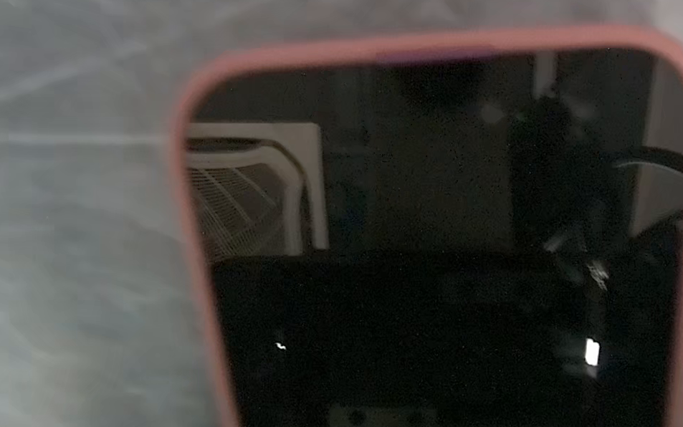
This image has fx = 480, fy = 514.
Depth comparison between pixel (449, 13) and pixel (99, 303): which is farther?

pixel (99, 303)

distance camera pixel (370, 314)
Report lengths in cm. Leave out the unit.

8.2

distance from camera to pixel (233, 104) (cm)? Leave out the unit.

7.8

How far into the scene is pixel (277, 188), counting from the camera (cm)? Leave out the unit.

8.0

